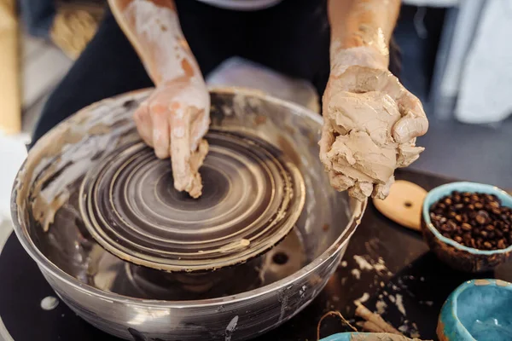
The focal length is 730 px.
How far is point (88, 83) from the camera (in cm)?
119.4
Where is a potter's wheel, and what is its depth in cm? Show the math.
Position in the image: (185, 221)
Endpoints: (83, 214), (303, 195)
Size in pixels = √((303 - 83)² + (214 - 195)²) = 221 px
True size ≈ 27.8 cm
Depth = focal length × true size / size in pixels = 730 × 27.8 / 221 = 91.8 cm
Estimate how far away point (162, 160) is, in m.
0.985
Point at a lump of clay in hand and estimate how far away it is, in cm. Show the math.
Position in the image: (363, 143)
Endpoints: (356, 94), (371, 195)
Size in pixels = √((371 - 356)² + (195 - 94)²) = 102 px
True size ≈ 11.1 cm
Depth = focal length × true size / size in pixels = 730 × 11.1 / 102 = 79.4 cm
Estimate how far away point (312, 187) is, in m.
1.085
